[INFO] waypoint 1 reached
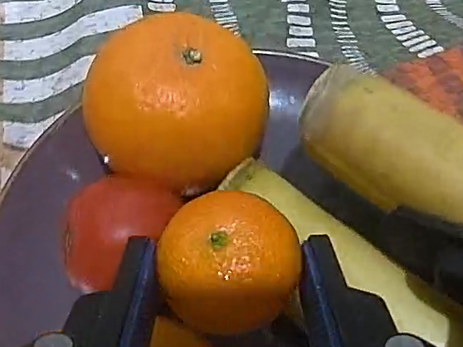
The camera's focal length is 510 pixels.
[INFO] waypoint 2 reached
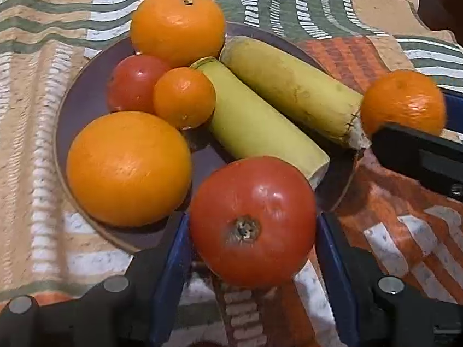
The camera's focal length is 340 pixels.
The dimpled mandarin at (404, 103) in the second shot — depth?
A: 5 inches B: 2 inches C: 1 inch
A
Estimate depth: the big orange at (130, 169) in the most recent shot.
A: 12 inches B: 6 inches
B
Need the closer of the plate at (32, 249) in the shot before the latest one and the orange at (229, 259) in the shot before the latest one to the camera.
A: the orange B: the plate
A
